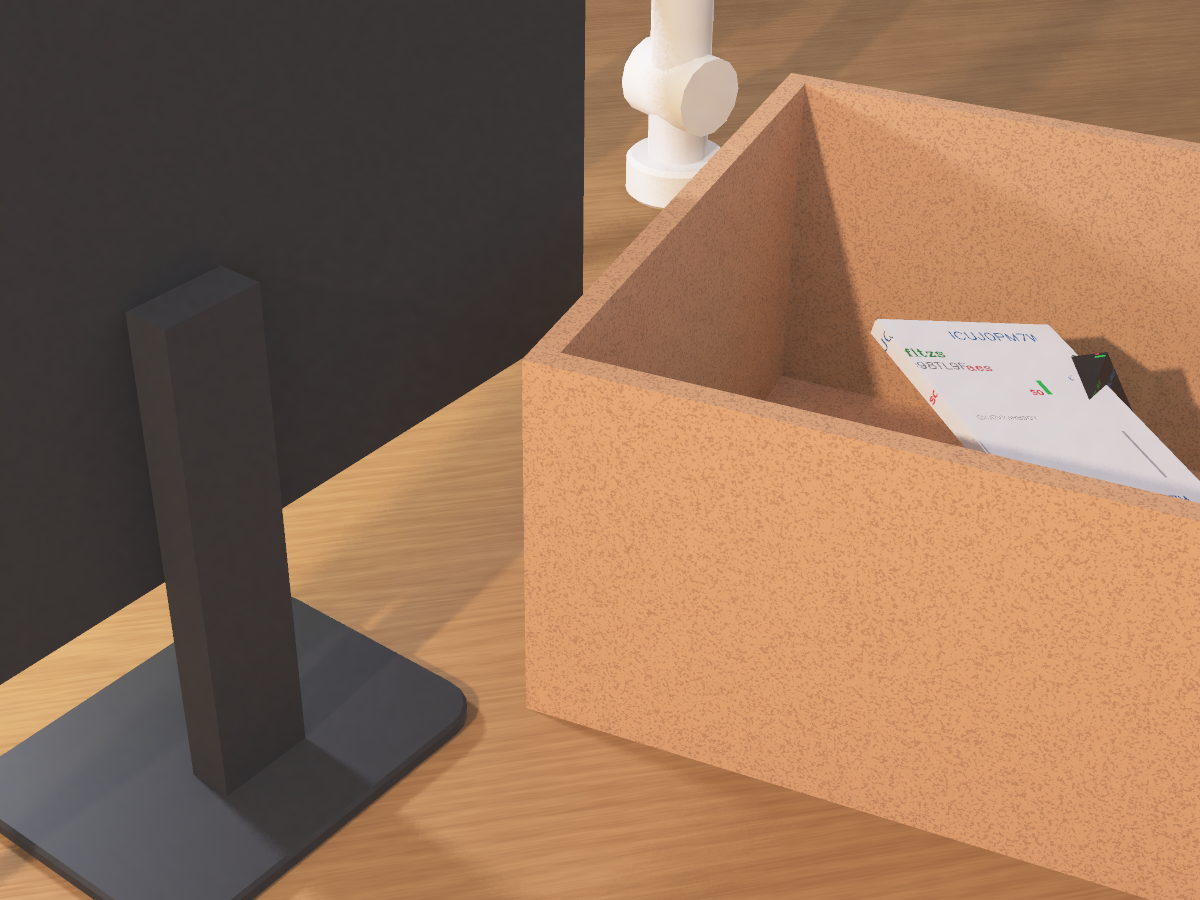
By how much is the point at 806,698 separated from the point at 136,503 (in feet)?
1.110

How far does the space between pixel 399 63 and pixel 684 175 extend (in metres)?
0.637

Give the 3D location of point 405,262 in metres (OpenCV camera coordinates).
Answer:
(-0.099, -0.095, 0.937)

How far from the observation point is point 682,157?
4.931 feet

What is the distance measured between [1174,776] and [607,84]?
105.1cm

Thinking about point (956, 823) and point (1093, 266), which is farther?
point (1093, 266)

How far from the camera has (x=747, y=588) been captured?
2.937 feet

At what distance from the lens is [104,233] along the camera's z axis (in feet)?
2.524

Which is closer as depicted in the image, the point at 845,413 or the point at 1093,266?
the point at 1093,266

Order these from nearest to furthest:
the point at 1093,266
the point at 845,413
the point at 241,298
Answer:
the point at 241,298, the point at 1093,266, the point at 845,413

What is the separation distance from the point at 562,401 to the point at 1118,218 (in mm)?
436

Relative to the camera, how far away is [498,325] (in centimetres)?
102.2

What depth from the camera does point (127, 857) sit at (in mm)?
892

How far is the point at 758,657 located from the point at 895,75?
38.99 inches

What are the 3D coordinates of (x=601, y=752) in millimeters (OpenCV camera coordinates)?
(1, 160, 973)

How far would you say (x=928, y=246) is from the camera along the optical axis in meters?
1.195

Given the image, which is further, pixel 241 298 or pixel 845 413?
pixel 845 413

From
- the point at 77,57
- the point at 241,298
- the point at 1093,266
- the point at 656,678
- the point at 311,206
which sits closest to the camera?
the point at 77,57

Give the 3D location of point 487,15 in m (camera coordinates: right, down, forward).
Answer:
(-0.056, -0.217, 0.921)

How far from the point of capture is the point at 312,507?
3.794ft

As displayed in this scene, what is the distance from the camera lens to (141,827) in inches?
35.80

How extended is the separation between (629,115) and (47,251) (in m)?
0.989

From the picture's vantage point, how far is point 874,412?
4.110 ft
